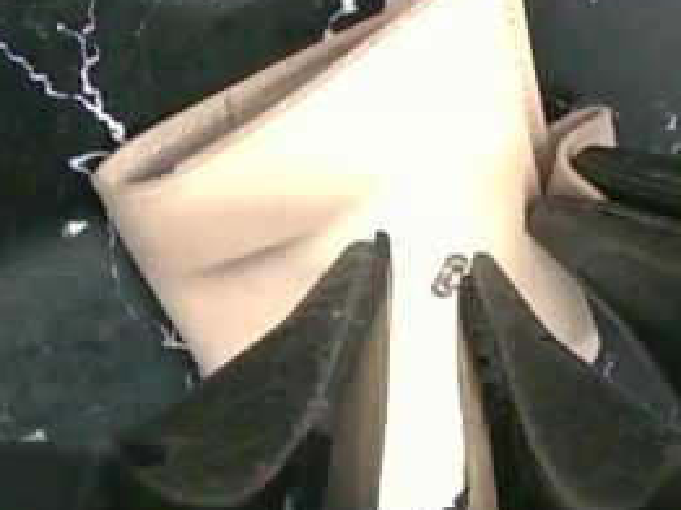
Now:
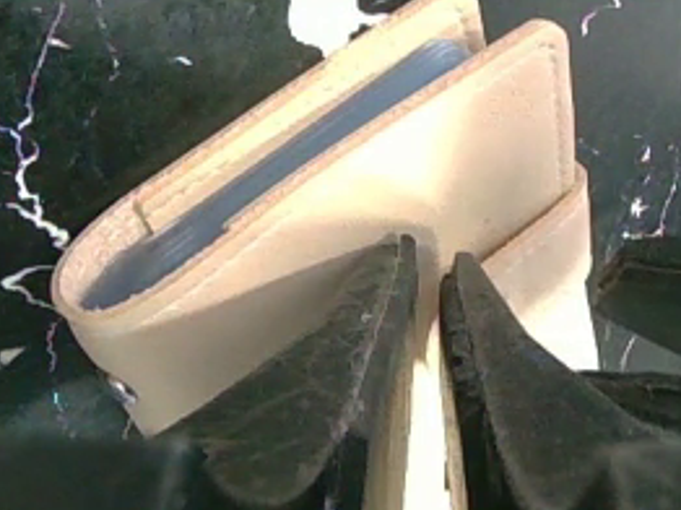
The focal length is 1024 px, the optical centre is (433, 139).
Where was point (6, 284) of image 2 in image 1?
[73, 164]
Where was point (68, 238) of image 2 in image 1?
[123, 132]
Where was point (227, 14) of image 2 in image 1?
out of view
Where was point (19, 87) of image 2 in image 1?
out of view
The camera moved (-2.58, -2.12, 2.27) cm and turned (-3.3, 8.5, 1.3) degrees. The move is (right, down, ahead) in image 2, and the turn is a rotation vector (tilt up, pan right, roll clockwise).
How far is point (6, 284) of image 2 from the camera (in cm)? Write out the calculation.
Match in image 1: (73, 164)
Lens distortion: small
Without the rotation = (73, 164) rotated by (3.3, -8.5, -1.3) degrees = (-108, 115)
Disparity in y = 115 - 284 = -169 px
Pixels from centre = 115 - 139 = -24 px
Depth = (focal length * move down - pixels from centre * move ahead) / disparity = (1024 * (-2.12) - (-24) * 2.27) / (-169) = (-2170.88 - (-54.48)) / (-169) = -2116.4 / (-169) = 12.5 cm
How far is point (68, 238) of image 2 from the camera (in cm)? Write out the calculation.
Match in image 1: (123, 132)
Lens distortion: small
Without the rotation = (123, 132) rotated by (3.3, -8.5, -1.3) degrees = (-54, 80)
Disparity in y = 80 - 238 = -158 px
Pixels from centre = 80 - 139 = -59 px
Depth = (focal length * move down - pixels from centre * move ahead) / disparity = (1024 * (-2.12) - (-59) * 2.27) / (-158) = (-2170.88 - (-133.93)) / (-158) = -2036.95 / (-158) = 12.9 cm
